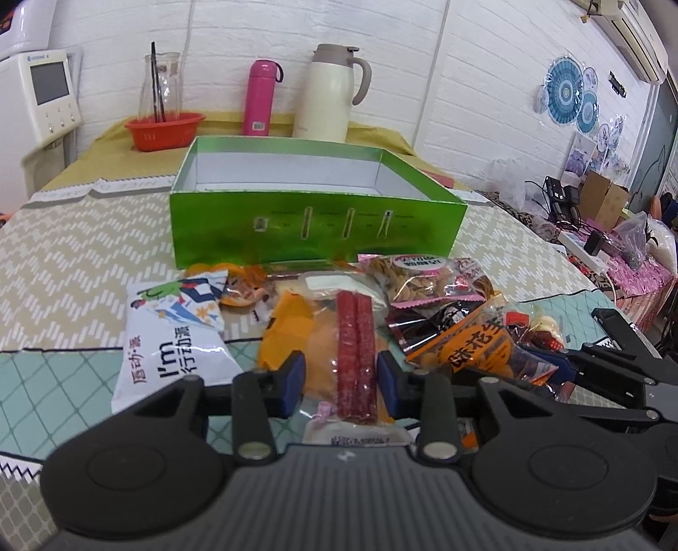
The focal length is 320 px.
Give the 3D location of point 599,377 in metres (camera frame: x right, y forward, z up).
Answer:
(0.149, 0.138, -0.057)

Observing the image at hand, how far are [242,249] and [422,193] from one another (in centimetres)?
23.2

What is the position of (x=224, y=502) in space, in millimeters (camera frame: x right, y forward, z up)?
(-22, 43, -39)

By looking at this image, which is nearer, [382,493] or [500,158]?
[382,493]

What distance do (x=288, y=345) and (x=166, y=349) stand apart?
69 mm

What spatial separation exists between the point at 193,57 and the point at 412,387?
2.659 feet

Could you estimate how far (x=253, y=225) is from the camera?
239mm

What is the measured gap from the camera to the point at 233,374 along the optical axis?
155 mm

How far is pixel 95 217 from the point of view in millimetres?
278

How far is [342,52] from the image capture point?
56.8 centimetres

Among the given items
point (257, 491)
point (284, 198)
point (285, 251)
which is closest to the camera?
point (257, 491)

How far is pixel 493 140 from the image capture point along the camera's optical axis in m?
0.96

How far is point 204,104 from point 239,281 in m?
0.65

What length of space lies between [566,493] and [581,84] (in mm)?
1593

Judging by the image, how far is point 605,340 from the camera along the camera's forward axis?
281mm

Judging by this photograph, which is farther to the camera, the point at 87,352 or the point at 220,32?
the point at 220,32

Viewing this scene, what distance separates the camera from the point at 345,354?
0.15m

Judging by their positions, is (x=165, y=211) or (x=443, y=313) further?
(x=165, y=211)

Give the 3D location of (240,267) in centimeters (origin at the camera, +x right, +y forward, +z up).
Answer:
(-8.4, 23.4, 1.1)

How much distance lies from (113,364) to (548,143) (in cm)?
147.3

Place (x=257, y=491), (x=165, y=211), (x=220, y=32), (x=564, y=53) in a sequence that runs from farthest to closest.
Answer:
(x=564, y=53) → (x=220, y=32) → (x=165, y=211) → (x=257, y=491)

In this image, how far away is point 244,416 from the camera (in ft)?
0.23

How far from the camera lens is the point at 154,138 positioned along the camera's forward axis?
486 millimetres
